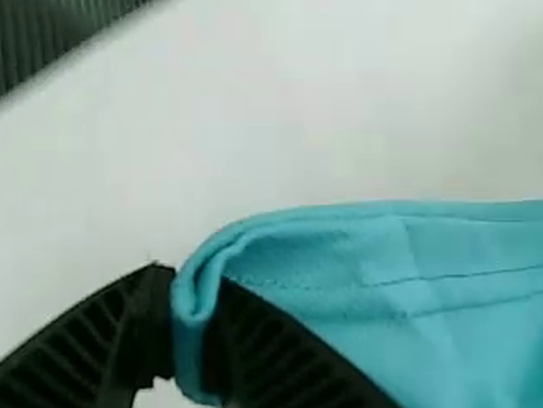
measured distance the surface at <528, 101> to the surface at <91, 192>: 236 millimeters.
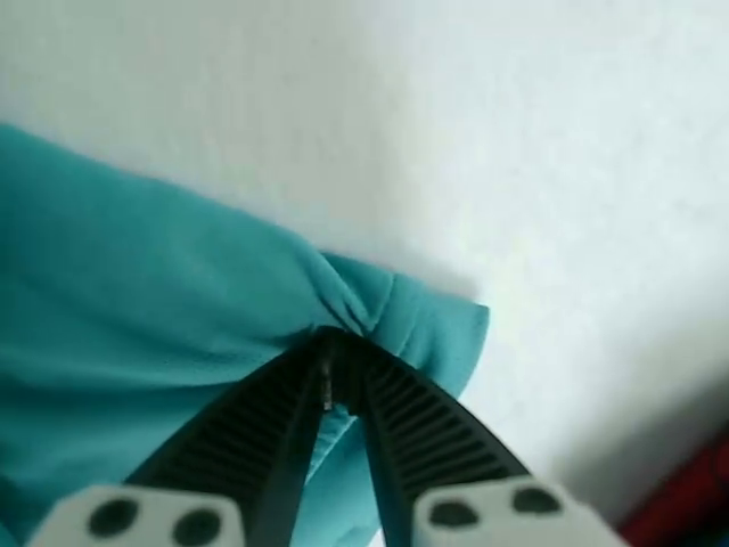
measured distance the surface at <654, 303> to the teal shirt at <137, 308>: 128 millimeters.
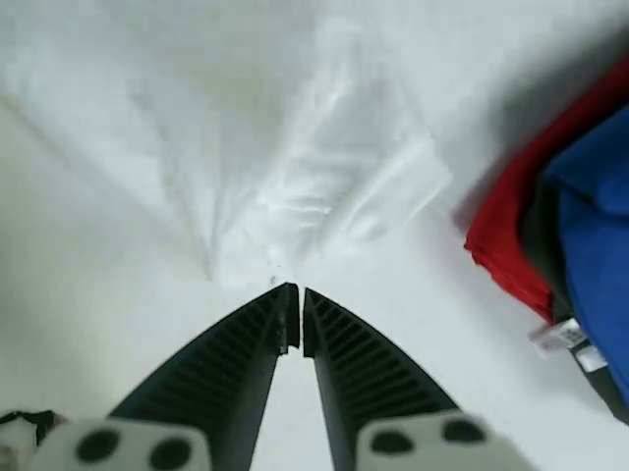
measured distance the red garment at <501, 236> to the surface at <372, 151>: 64 millimeters.
